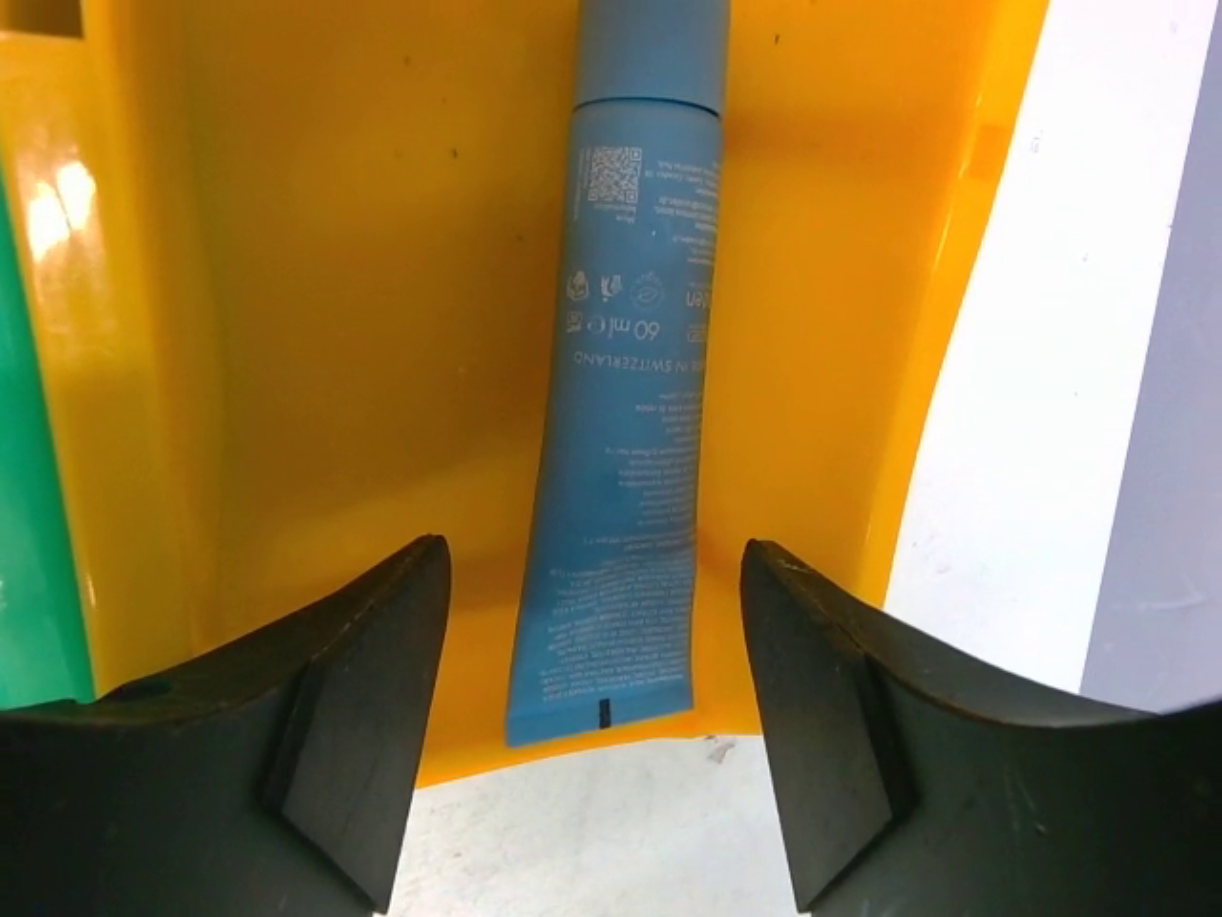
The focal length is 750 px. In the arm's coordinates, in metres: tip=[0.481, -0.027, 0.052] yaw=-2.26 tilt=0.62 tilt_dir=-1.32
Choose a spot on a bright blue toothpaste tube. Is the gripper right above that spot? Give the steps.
Bright blue toothpaste tube: pixel (604, 619)
Going straight down, the gripper lands at: (592, 550)
Gap right in the picture: about 0.003 m
Gap up in the picture: about -0.017 m
Picture right, in the arm's axes = (cos(yaw), sin(yaw)) = (cos(-2.26), sin(-2.26)) = (-0.636, -0.772)
Picture up, in the arm's axes = (-sin(yaw), cos(yaw)) = (0.772, -0.636)
Move = gap right * picture right + gap up * picture up = 0.003 * (-0.636, -0.772) + (-0.017) * (0.772, -0.636) = (-0.015, 0.008) m
Goal = tip + move = (0.481, -0.027) + (-0.015, 0.008) = (0.466, -0.019) m
Length of the move = sqrt((-0.015)^2 + 0.008^2) = 0.017 m
Lined up (within 0.02 m)? 0.017 < 0.02, so yes
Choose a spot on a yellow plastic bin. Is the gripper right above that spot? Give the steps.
Yellow plastic bin: pixel (291, 205)
Going straight down, the gripper lands at: (592, 550)
Gap right in the picture: about -0.046 m
Gap up in the picture: about 0.064 m
Picture right, in the arm's axes = (cos(yaw), sin(yaw)) = (cos(-2.26), sin(-2.26)) = (-0.636, -0.772)
Picture up, in the arm's axes = (-sin(yaw), cos(yaw)) = (0.772, -0.636)
Move = gap right * picture right + gap up * picture up = -0.046 * (-0.636, -0.772) + 0.064 * (0.772, -0.636) = (0.079, -0.005) m
Goal = tip + move = (0.481, -0.027) + (0.079, -0.005) = (0.560, -0.032) m
Length of the move = sqrt(0.079^2 + (-0.005)^2) = 0.079 m
Lined up (within 0.02 m)? 0.079 >= 0.02, so no
